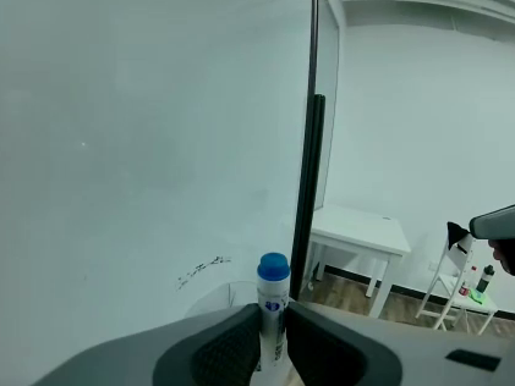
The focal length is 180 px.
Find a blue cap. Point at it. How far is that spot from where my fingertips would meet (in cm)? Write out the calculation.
Where the fingertips would meet: pixel (281, 301), depth ≈ 11.0 cm
Blue cap: pixel (274, 269), depth ≈ 9.1 cm
Ahead = object depth − fingertip depth = 9.1 − 11.0 = -1.9 cm
Right of the fingertips ≈ -0.5 cm
Down from the fingertips ≈ -2.7 cm
Total distance = √(ahead² + right² + down²) = √((-1.9)² + (-0.5)² + (-2.7)²) = 3.3 cm
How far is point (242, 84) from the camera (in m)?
0.114
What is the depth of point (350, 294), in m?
1.505
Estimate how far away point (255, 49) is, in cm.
11.4
